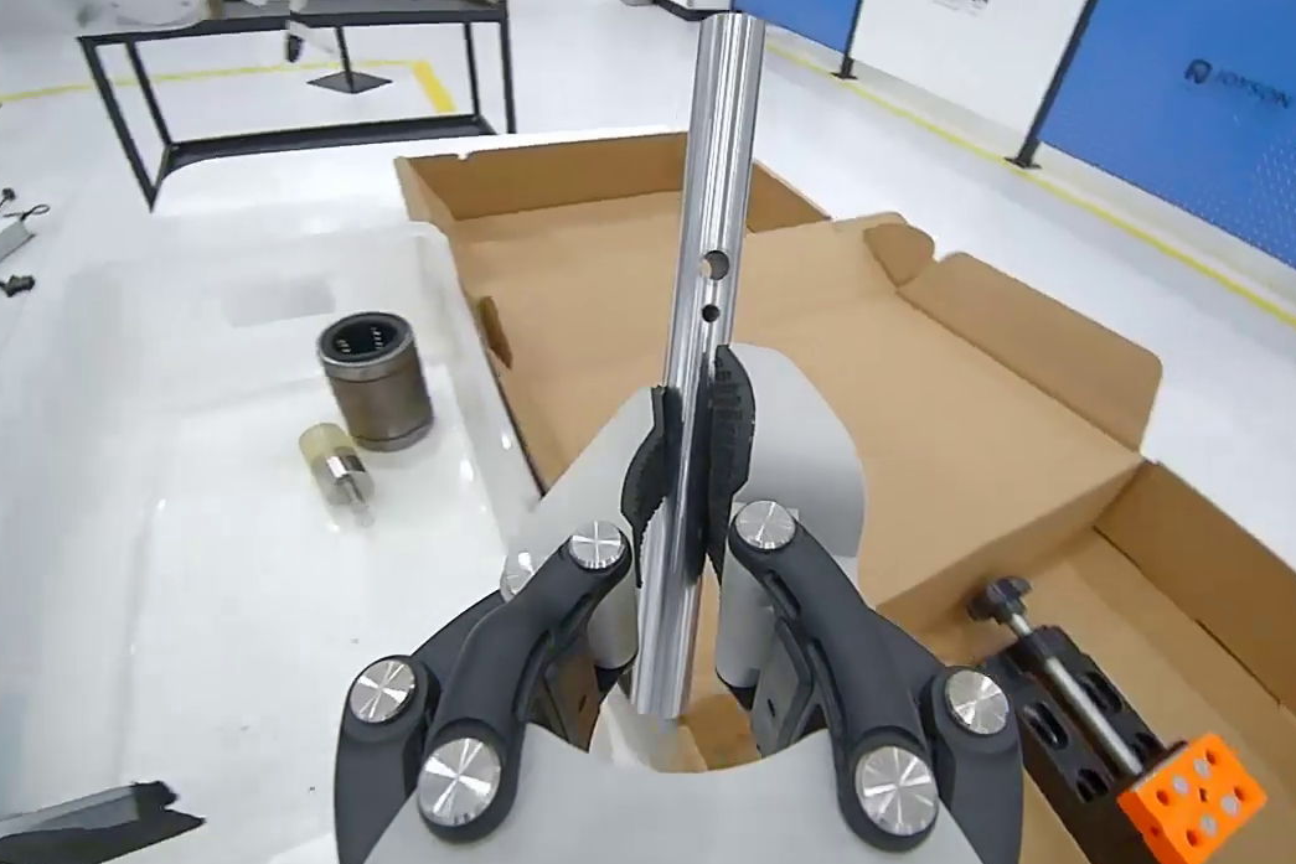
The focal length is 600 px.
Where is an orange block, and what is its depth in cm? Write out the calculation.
Position in the image: (1197, 798)
Endpoints: (1160, 764), (1224, 842)
Apparent span = sqrt((1224 - 1160)^2 + (842 - 764)^2) = 101 px
True span ≈ 3.5 cm
Depth = focal length * true span / apparent span = 600 * 3.5 / 101 = 20.8 cm
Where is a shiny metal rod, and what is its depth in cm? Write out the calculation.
Position in the image: (717, 176)
Endpoints: (658, 717), (735, 12)
Apparent span = sqrt((735 - 658)^2 + (717 - 12)^2) = 709 px
True span ≈ 14.5 cm
Depth = focal length * true span / apparent span = 600 * 14.5 / 709 = 12.3 cm
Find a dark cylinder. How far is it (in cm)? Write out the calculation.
Position in the image: (370, 353)
Endpoints: (358, 313), (392, 450)
Apparent span = sqrt((392 - 358)^2 + (450 - 313)^2) = 141 px
True span ≈ 8.0 cm
Depth = focal length * true span / apparent span = 600 * 8.0 / 141 = 34.0 cm
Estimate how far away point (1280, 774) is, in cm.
26.6
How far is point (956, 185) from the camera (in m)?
2.601
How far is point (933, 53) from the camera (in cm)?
309.4
